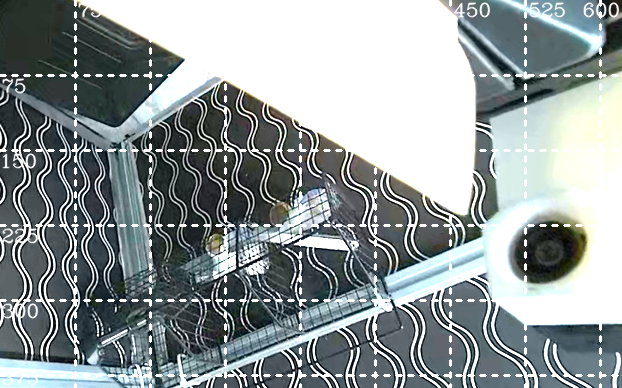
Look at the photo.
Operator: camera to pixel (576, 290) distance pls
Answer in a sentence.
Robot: I'd say 147 millimetres.
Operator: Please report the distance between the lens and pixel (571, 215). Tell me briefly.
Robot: 158 millimetres, roughly.
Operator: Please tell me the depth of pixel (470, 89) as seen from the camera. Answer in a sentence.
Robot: I'd estimate 138 millimetres.
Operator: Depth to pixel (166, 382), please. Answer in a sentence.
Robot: The camera is 681 millimetres from pixel (166, 382).
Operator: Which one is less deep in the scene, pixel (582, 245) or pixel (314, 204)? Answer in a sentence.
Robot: I'd say pixel (582, 245).
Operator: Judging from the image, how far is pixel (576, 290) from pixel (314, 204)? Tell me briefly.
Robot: Straight line: 423 millimetres.
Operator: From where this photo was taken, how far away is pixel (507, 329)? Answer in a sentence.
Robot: The camera is 581 millimetres from pixel (507, 329).
